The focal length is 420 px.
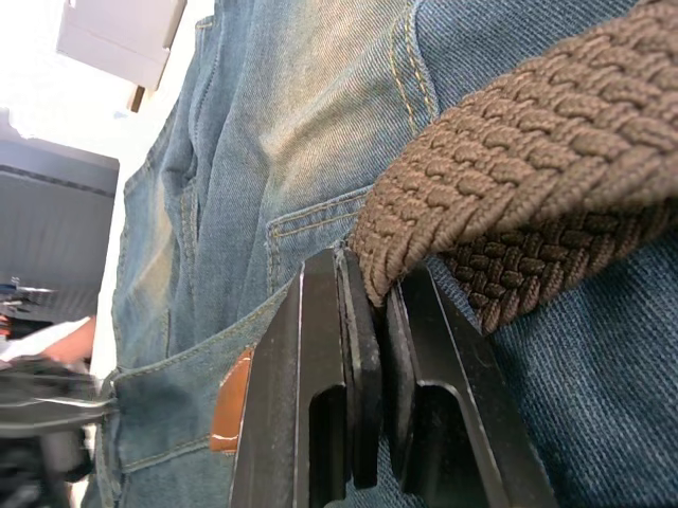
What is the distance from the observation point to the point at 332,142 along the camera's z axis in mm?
148

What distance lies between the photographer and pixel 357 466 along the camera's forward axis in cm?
6.5

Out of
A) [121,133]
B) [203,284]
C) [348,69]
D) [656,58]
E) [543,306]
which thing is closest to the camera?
[656,58]

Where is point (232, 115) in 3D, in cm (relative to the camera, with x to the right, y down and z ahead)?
(-6.0, -7.4, 23.1)

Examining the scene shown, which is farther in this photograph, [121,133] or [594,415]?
[121,133]

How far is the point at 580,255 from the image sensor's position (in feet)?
0.24

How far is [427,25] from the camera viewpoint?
0.11 m

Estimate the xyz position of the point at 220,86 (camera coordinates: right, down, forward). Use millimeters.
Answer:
(-78, -106, 270)

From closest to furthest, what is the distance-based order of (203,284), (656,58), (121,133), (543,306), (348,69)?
(656,58) < (543,306) < (348,69) < (203,284) < (121,133)

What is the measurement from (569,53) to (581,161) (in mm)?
20

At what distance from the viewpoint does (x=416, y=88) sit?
0.378ft

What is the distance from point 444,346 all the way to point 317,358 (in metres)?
0.02

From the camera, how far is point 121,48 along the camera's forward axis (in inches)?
19.43

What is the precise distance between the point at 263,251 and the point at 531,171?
0.13 metres

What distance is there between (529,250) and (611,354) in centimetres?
2.3

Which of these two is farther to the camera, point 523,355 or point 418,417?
point 523,355

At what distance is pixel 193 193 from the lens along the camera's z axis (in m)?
0.28

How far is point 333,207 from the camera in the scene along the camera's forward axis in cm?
14.2

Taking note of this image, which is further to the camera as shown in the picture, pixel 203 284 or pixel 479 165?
pixel 203 284

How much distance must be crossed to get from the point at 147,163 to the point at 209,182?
27.5 cm

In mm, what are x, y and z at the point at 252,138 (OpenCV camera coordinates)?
(-44, -55, 208)

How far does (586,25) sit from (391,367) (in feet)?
0.24

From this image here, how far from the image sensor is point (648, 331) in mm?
69
